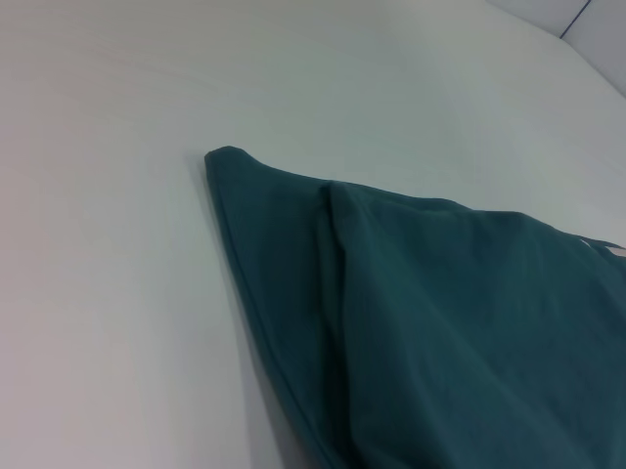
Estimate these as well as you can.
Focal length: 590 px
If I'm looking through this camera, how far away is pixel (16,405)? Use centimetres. ~18.4 cm
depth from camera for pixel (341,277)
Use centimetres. ~27.6 cm
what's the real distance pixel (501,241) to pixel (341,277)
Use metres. ~0.121 m
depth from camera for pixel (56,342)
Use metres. ~0.205 m
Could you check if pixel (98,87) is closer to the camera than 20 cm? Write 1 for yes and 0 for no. 0
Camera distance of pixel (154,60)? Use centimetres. ~37.4 cm
